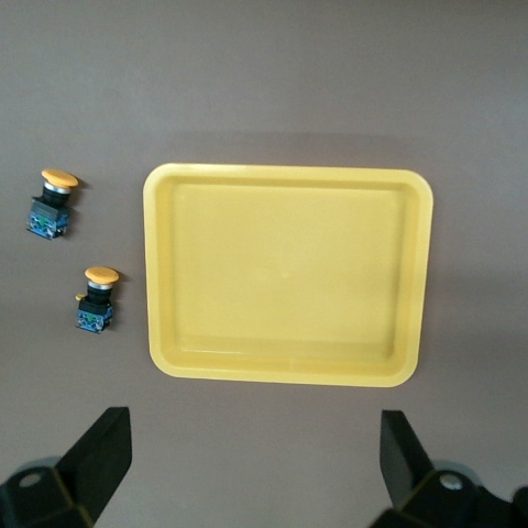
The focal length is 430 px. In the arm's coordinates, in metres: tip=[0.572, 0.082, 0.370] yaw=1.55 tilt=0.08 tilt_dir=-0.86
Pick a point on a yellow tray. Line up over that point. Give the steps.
Yellow tray: at (287, 270)
Going straight down, the gripper lands at: (295, 262)
Gap right in the image ~ -0.010 m
Gap up in the image ~ -0.009 m
Image right, in the arm's axes = (cos(yaw), sin(yaw)) = (cos(1.55), sin(1.55)) = (0.021, 1.000)
Image up, in the arm's axes = (-sin(yaw), cos(yaw)) = (-1.000, 0.021)
Move = gap right * image right + gap up * image up = -0.010 * (0.021, 1.000) + (-0.009) * (-1.000, 0.021) = (0.009, -0.010) m
New position = tip + move = (0.572, 0.082) + (0.009, -0.010) = (0.581, 0.072) m
Length of the move = sqrt(0.009**2 + (-0.010)**2) = 0.013 m
Already lined up (within 0.02 m)? 0.013 < 0.02, so yes
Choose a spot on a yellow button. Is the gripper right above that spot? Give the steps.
Yellow button: at (59, 178)
Going straight down, the gripper lands at: (295, 262)
Gap right in the image ~ -0.272 m
Gap up in the image ~ 0.104 m
Image right, in the arm's axes = (cos(yaw), sin(yaw)) = (cos(1.55), sin(1.55)) = (0.021, 1.000)
Image up, in the arm's axes = (-sin(yaw), cos(yaw)) = (-1.000, 0.021)
Move = gap right * image right + gap up * image up = -0.272 * (0.021, 1.000) + 0.104 * (-1.000, 0.021) = (-0.110, -0.270) m
New position = tip + move = (0.572, 0.082) + (-0.110, -0.270) = (0.462, -0.188) m
Length of the move = sqrt((-0.110)**2 + (-0.270)**2) = 0.292 m
Lined up (within 0.02 m)? 0.292 >= 0.02, so no
